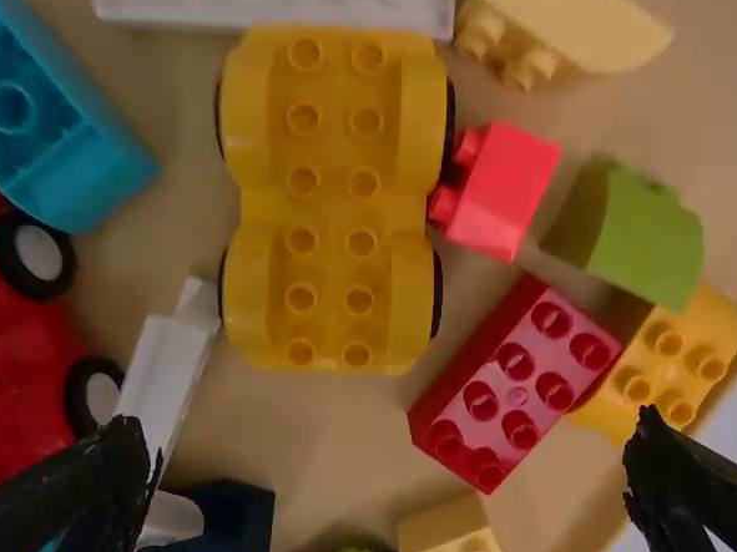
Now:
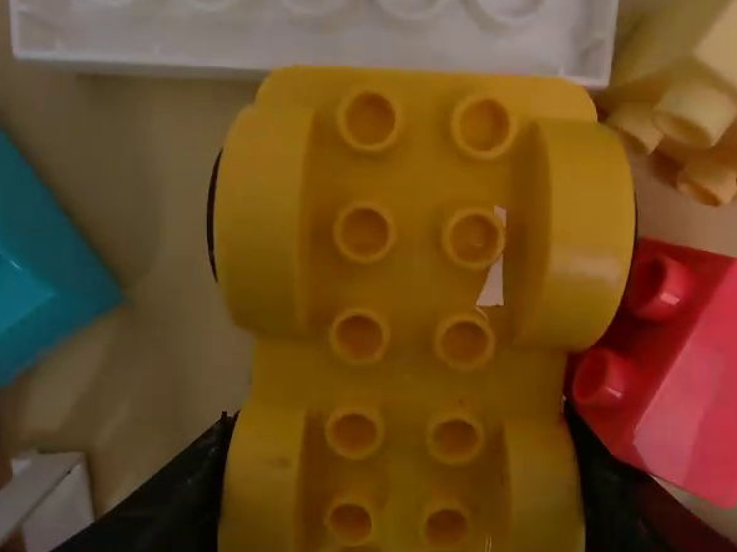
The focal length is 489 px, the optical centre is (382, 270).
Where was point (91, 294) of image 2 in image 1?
[146, 164]
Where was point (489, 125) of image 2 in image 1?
[374, 57]
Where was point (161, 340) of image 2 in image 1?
[184, 206]
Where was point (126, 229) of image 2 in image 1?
[160, 132]
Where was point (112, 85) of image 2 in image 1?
[150, 37]
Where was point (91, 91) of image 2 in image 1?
[136, 41]
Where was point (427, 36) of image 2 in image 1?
[345, 4]
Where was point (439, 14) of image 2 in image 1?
out of view
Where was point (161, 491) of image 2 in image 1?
on the gripper
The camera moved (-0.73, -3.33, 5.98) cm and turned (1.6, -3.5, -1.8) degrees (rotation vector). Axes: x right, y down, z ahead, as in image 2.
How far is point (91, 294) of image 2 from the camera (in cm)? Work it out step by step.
Same point in image 1: (146, 164)
Lens distortion: small
With the camera's turn undone = (146, 164) rotated by (-1.6, 3.5, 1.8) degrees = (186, 174)
Parallax in y = 174 - 294 = -120 px
Pixels from centre = 174 - 270 = -96 px
Depth = (focal length * move down - pixels from centre * move ahead) / parallax = (489 * (-3.33) - (-96) * 5.98) / (-120) = (-1628.37 - (-574.08)) / (-120) = -1054.29 / (-120) = 8.8 cm
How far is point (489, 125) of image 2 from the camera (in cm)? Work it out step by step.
Same point in image 1: (374, 57)
Lens distortion: small
With the camera's turn undone = (374, 57) rotated by (-1.6, 3.5, 1.8) degrees = (410, 73)
Parallax in x = 410 - 489 = -79 px
Pixels from centre = 410 - 382 = 28 px
Depth = (focal length * move right - pixels from centre * move ahead) / parallax = (489 * (-0.73) - 28 * 5.98) / (-79) = (-356.97 - 167.44) / (-79) = -524.41 / (-79) = 6.6 cm
